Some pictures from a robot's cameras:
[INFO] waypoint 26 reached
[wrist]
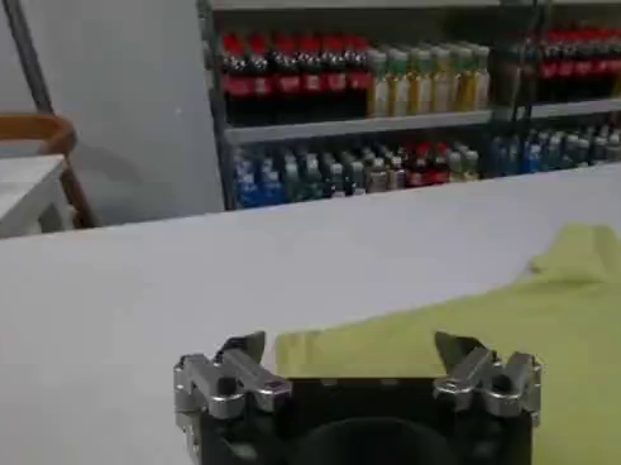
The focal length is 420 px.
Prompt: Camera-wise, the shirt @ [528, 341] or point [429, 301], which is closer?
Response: The shirt @ [528, 341]

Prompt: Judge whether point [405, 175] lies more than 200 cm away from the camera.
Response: No

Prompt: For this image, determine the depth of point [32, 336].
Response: 37.6 cm

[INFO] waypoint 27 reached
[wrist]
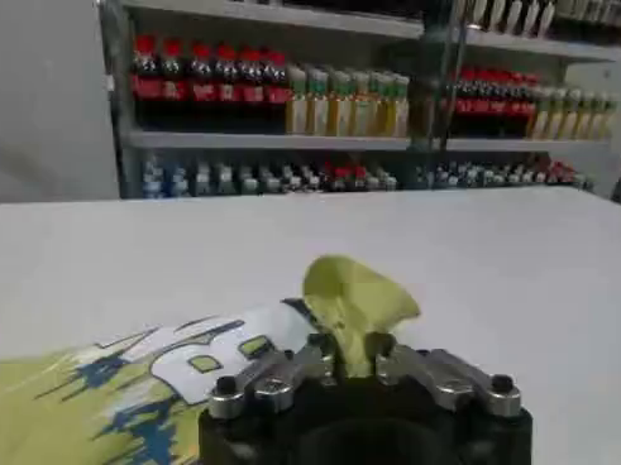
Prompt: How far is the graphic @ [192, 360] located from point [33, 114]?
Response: 169.8 cm

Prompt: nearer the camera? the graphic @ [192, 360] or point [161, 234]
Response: The graphic @ [192, 360]

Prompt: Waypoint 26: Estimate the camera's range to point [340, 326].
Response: 36.7 cm

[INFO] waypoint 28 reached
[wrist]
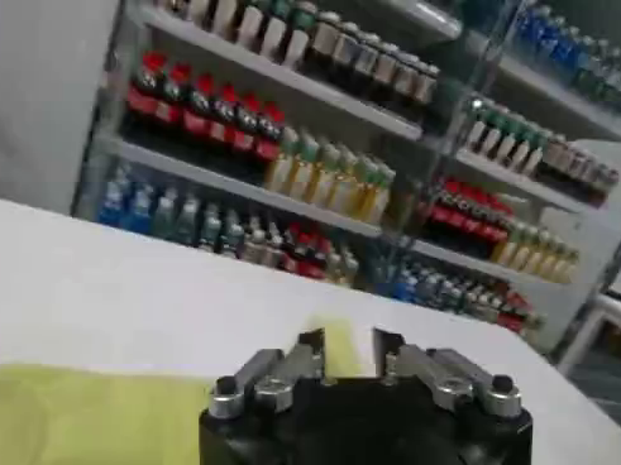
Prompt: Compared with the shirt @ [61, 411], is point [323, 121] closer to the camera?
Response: No

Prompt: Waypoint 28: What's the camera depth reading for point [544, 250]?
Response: 169.5 cm

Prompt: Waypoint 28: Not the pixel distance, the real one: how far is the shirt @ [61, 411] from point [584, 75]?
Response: 185.0 cm

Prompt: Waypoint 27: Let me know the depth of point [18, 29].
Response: 148.4 cm

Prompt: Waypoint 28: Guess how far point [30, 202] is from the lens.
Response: 170.4 cm

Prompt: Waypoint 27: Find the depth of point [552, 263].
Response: 47.0 cm

